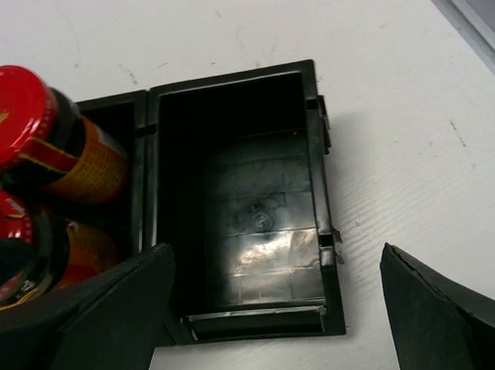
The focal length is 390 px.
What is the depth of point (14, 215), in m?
0.196
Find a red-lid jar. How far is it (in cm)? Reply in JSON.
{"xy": [35, 137], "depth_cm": 21.0}
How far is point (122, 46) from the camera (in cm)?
39.1
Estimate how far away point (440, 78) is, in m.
0.323
